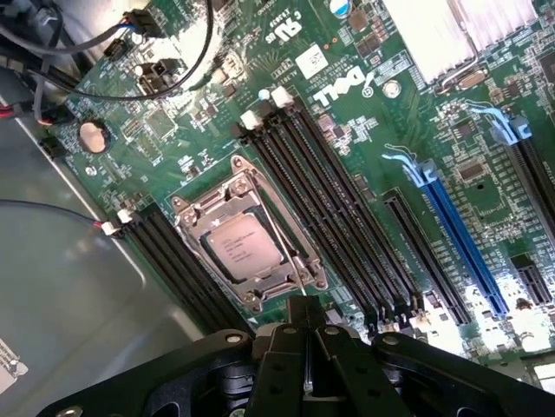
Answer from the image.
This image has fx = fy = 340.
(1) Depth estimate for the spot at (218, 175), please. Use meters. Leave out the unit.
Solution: 0.216
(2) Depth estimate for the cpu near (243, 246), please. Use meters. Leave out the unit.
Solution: 0.222
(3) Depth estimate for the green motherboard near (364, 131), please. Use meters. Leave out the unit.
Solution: 0.179
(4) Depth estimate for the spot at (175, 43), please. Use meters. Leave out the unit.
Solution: 0.189
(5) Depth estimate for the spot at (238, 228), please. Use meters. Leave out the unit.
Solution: 0.217
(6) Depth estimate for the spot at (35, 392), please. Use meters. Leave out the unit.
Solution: 0.181
